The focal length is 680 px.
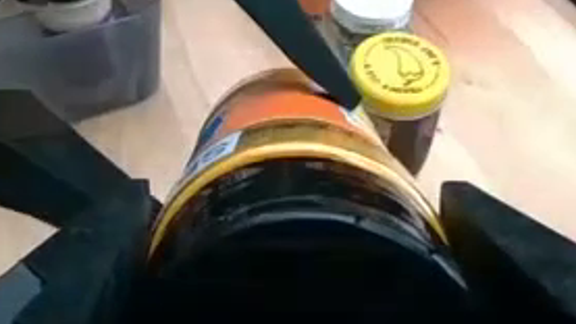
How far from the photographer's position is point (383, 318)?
3.07 inches

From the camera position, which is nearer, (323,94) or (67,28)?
(323,94)

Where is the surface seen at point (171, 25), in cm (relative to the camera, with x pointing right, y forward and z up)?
(-8.9, 49.9, 10.4)

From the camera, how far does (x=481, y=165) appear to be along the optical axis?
433mm

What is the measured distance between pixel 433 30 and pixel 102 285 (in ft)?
1.526

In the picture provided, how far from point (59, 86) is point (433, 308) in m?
0.369

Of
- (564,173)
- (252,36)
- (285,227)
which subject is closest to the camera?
(285,227)

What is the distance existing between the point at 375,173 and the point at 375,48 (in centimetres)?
25.5

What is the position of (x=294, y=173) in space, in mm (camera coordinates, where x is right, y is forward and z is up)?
(1, 87, -1)

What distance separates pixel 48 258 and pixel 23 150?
0.237ft

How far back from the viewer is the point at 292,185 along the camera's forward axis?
0.083 metres

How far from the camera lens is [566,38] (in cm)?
50.6

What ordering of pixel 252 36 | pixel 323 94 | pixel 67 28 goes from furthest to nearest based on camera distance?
pixel 252 36, pixel 67 28, pixel 323 94

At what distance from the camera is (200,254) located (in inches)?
2.96

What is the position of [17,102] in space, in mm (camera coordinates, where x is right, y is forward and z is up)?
(-65, 157, 14)

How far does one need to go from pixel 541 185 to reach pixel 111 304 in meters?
0.391

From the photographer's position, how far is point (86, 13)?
0.380 m

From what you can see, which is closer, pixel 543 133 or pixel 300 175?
pixel 300 175

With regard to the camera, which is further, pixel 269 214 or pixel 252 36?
pixel 252 36

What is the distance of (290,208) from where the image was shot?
0.077 metres

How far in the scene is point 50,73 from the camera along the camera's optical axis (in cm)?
39.3

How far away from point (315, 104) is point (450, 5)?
0.429 m

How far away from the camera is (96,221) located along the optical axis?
8.7 centimetres
